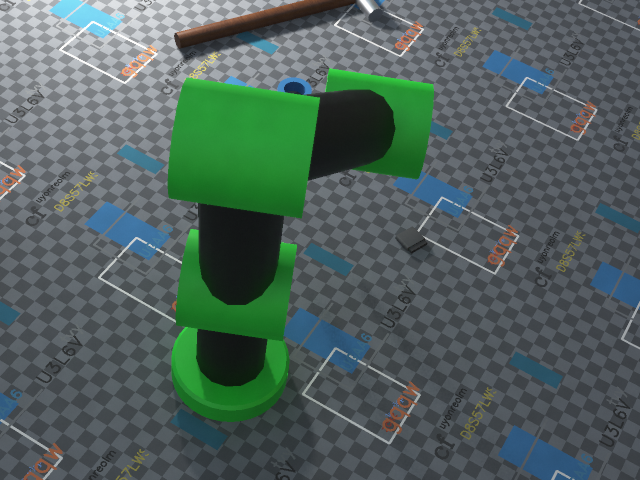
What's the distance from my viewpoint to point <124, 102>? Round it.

1.6 metres

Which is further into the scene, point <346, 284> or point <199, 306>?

point <346, 284>

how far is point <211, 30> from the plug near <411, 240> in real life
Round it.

0.5 metres

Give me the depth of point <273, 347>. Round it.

1.3 metres

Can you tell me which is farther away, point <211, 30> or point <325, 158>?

point <211, 30>

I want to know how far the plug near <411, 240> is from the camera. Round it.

1.5 metres

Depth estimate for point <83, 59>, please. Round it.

1.6 metres

